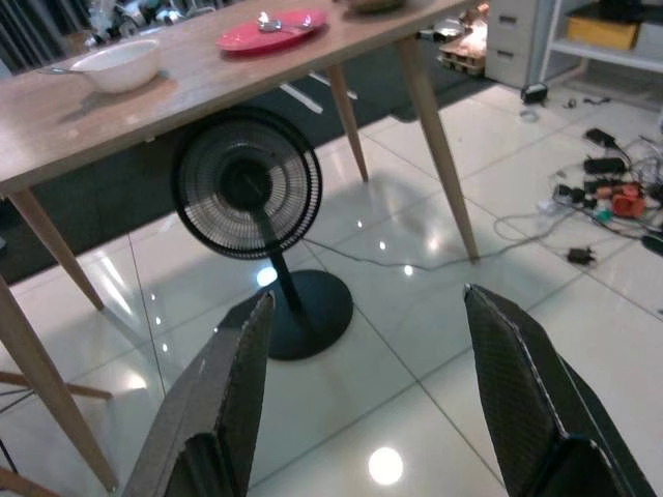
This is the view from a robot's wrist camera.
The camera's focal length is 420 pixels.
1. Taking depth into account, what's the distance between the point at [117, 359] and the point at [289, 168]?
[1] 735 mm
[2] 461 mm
[1]
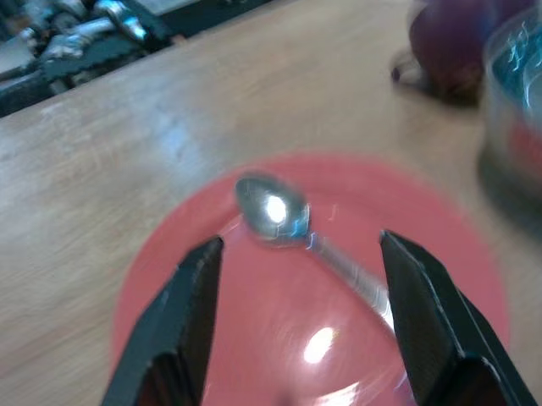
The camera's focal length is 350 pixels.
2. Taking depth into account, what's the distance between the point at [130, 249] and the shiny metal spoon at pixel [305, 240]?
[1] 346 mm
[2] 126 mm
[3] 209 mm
[2]
